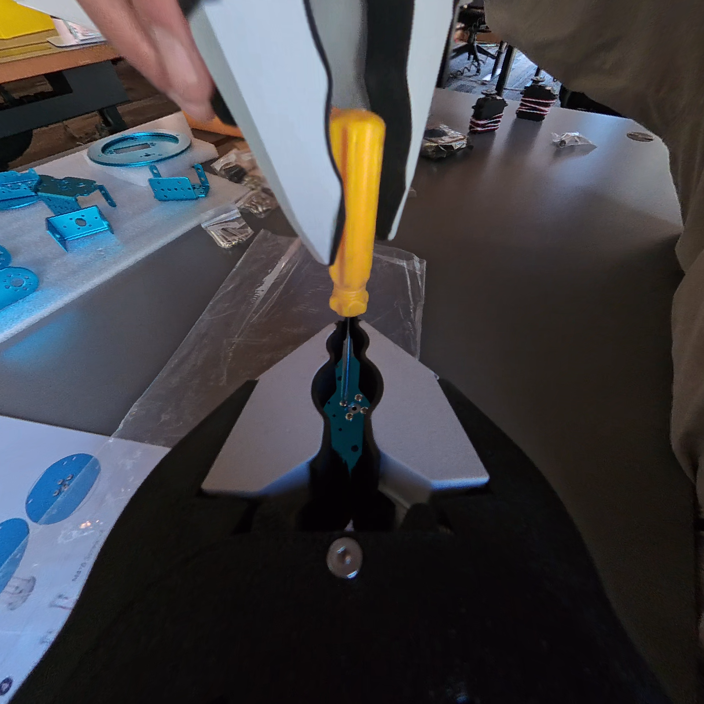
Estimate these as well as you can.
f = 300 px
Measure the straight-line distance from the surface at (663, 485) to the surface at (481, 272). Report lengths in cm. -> 18.6 cm
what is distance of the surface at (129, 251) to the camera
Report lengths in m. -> 0.282 m
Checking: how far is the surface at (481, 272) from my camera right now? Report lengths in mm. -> 266 mm
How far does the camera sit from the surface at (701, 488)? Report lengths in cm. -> 15.7 cm
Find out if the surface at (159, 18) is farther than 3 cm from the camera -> Yes
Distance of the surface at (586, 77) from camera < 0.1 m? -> No
